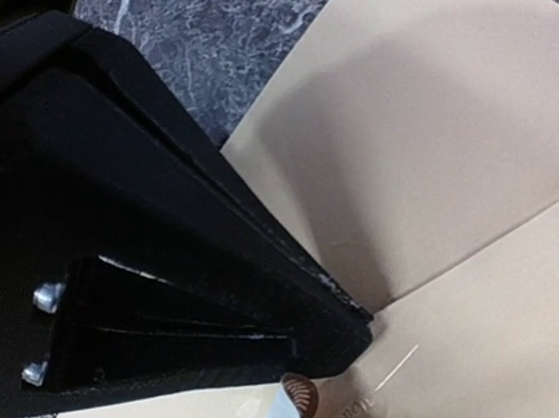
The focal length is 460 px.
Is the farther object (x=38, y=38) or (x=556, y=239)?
(x=556, y=239)

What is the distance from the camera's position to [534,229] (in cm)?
8.5

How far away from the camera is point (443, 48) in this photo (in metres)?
0.099

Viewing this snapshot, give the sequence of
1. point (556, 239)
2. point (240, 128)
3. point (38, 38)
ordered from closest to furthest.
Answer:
point (38, 38)
point (556, 239)
point (240, 128)

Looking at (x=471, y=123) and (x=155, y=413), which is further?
(x=155, y=413)

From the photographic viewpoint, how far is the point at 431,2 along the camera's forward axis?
10.2cm

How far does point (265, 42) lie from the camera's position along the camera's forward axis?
0.125 meters

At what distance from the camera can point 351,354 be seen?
0.092 meters

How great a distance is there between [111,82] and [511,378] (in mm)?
94

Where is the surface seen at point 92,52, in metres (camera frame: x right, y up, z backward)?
(-0.030, 0.025, -0.067)

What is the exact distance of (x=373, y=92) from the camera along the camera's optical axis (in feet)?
0.347

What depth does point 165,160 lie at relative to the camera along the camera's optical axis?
6.2 centimetres

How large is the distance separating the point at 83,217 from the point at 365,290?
0.222ft

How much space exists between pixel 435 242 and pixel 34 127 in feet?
0.262

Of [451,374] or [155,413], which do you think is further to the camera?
[155,413]

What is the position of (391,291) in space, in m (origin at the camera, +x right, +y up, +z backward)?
(0.025, -0.018, -0.098)

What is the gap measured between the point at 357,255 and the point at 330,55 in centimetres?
5.2

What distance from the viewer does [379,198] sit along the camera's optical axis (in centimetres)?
10.2

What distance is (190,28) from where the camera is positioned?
5.53 inches

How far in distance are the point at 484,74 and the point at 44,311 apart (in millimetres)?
99

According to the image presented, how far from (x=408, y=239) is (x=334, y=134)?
3.1 cm

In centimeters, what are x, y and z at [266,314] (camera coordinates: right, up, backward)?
(-0.2, -1.7, -7.5)

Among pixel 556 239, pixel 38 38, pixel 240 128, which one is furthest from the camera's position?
pixel 240 128
